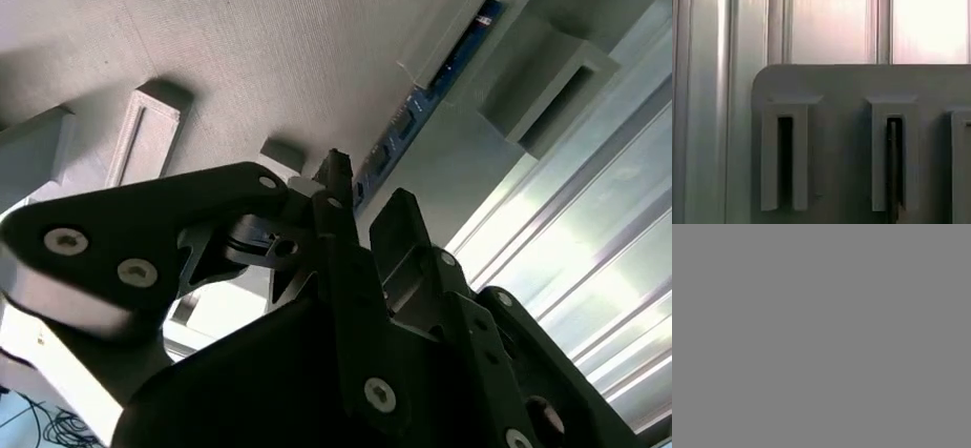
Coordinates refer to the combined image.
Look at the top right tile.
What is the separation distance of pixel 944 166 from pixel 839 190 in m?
0.040

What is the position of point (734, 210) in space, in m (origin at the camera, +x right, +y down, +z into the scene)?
(-0.033, 0.038, 0.184)

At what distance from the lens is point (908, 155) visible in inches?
5.99

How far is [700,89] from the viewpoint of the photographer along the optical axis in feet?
0.606

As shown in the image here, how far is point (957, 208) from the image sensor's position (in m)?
0.163

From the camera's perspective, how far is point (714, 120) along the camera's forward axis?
184 millimetres

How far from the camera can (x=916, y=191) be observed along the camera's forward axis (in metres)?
0.153

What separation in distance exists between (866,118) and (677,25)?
0.275 feet

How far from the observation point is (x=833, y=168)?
0.577 feet

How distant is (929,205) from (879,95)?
0.149 ft

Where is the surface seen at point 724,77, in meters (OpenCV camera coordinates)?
(-0.038, -0.014, 0.184)

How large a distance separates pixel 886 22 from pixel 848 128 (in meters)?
0.045

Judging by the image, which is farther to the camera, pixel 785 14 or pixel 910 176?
pixel 785 14

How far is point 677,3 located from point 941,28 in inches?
4.15

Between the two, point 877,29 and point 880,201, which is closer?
point 880,201

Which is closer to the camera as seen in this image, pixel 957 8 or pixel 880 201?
pixel 880 201

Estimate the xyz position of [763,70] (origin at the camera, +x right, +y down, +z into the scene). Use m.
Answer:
(-0.022, -0.016, 0.178)

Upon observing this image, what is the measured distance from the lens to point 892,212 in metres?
0.154

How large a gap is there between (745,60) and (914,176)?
7.9 cm

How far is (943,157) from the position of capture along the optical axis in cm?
17.2

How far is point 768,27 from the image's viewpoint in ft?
0.599
